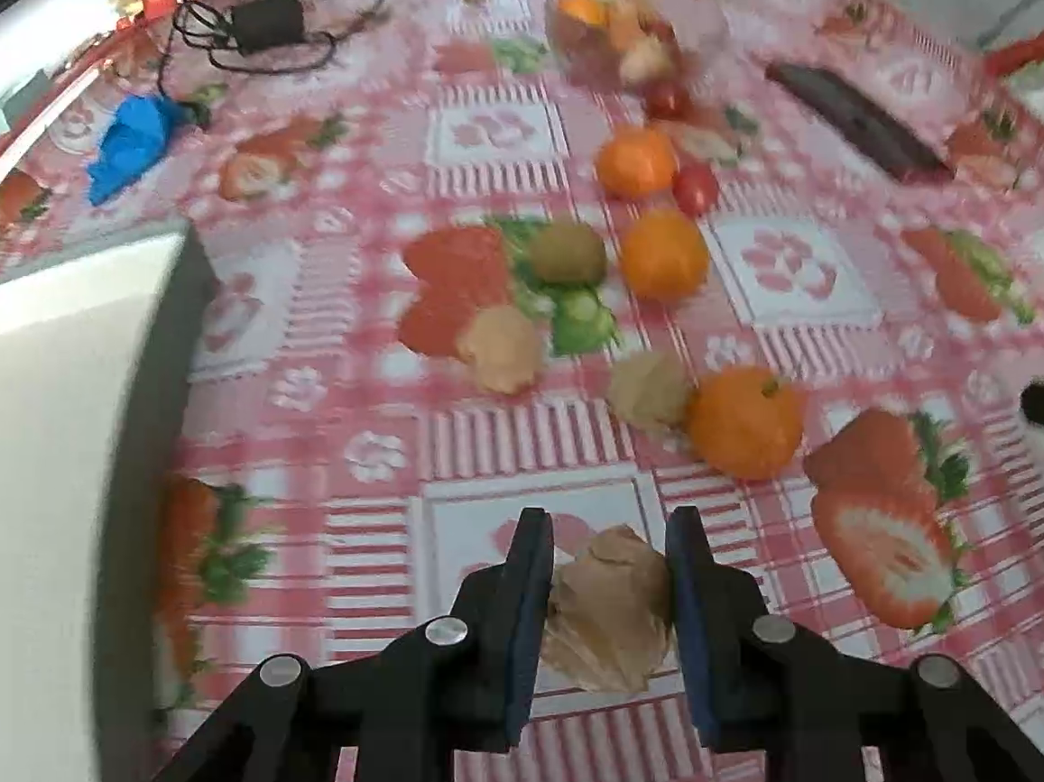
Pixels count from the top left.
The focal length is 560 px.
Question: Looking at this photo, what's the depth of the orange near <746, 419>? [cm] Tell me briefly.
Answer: In camera coordinates, the orange near <746, 419> has a depth of 15.7cm.

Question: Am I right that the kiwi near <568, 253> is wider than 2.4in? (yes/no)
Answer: no

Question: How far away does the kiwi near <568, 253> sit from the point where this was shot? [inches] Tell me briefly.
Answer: In camera coordinates, the kiwi near <568, 253> has a depth of 8.0in.

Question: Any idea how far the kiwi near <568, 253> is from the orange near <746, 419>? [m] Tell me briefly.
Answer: The 3D distance between the kiwi near <568, 253> and the orange near <746, 419> comes to 0.094m.

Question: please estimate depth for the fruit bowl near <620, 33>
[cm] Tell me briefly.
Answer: The fruit bowl near <620, 33> has a depth from the camera of 31.5cm.

